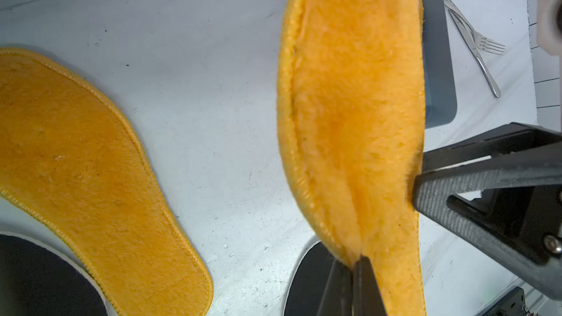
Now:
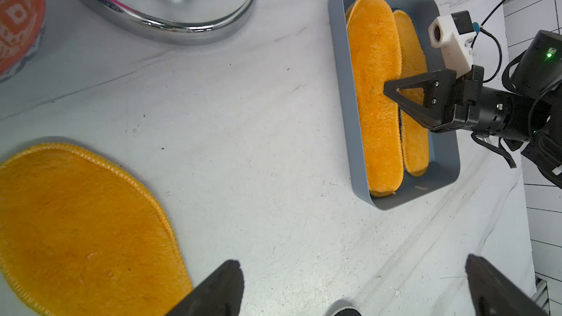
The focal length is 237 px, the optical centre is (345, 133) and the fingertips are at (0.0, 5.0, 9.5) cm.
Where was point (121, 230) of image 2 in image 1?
[86, 137]
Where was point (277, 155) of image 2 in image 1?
[251, 83]
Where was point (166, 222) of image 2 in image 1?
[133, 134]
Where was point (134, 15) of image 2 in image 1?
out of view
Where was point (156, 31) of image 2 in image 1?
out of view
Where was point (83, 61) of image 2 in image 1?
out of view
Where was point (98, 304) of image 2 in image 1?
[69, 202]
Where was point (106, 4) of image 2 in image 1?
out of view
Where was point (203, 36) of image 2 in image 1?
out of view
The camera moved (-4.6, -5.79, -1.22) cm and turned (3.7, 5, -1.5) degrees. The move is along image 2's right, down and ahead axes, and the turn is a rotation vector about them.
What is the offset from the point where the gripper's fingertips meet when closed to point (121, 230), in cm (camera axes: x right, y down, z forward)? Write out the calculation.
In image 1: (86, 137)
Lens distortion: small
Without the rotation = (86, 137) rotated by (-3.7, -5, 1.5) degrees = (35, 146)
Shift in x = 35 − 121 = -86 px
Pixels from centre = 35 − 345 = -310 px
Depth = (focal length × move right − pixels from centre × move ahead) ÷ shift = (237 × (-4.6) − (-310) × (-1.22)) ÷ (-86) = (-1090.2 − 378.2) ÷ (-86) = -1468.4 ÷ (-86) = 17.1 cm
Right of the camera ≈ -16.3 cm
Down from the camera ≈ 6.6 cm
Offset = (right, down, depth) − fingertips = (-16.3, 6.6, 17.1) − (0.0, 5.0, 9.5) = (-16.3, 1.6, 7.6) cm
Between the fingers? no
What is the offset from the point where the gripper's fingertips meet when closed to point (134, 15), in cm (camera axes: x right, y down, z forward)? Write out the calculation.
In image 1: out of view, so can't triangulate
Depth ≈ 17.3 cm
Right of the camera ≈ -15.5 cm
Down from the camera ≈ -8.1 cm
Offset = (right, down, depth) − fingertips = (-15.5, -8.1, 17.3) − (0.0, 5.0, 9.5) = (-15.5, -13.1, 7.8) cm
Between the fingers? no
